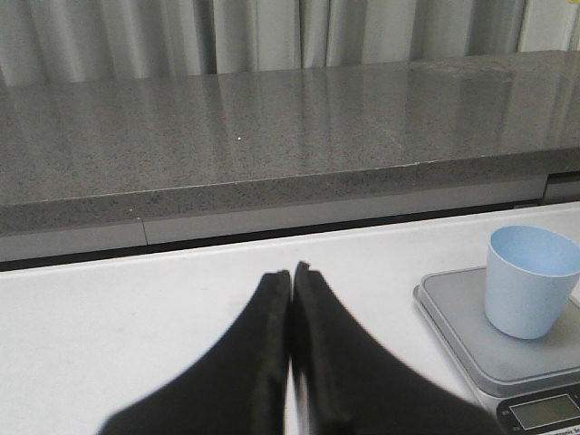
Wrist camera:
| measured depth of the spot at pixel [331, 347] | 0.080 meters |
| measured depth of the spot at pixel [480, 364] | 0.386 meters |
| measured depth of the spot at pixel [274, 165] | 0.615 meters |
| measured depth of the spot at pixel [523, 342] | 0.403 meters |
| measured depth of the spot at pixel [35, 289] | 0.545 meters |
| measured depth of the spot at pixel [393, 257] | 0.580 meters |
